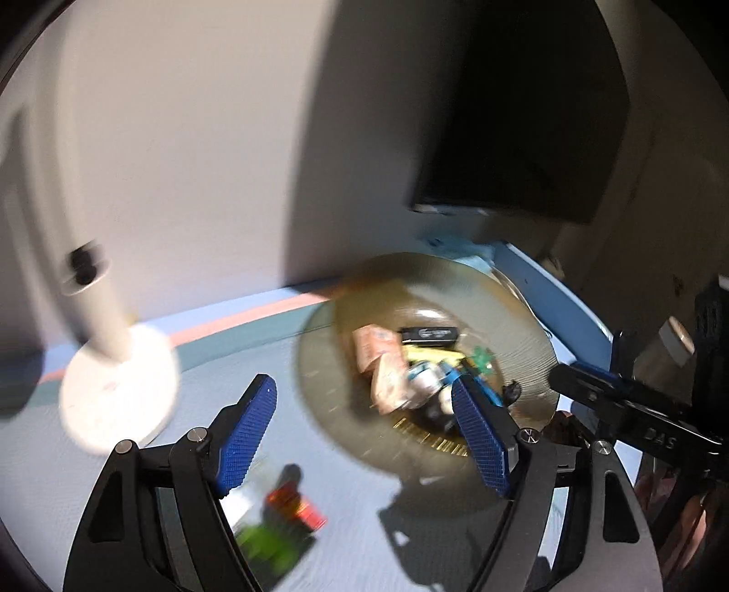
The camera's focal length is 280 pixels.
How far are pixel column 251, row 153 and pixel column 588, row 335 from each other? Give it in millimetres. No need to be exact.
579 mm

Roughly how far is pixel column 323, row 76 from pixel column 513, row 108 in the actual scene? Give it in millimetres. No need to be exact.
217 mm

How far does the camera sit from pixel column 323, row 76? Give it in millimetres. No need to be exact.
218 mm

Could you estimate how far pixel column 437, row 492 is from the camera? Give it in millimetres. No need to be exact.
206 mm

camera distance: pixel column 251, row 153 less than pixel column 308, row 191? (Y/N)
Y

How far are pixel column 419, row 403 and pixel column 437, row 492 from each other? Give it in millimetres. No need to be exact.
90 mm

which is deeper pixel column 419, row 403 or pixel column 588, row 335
pixel column 588, row 335

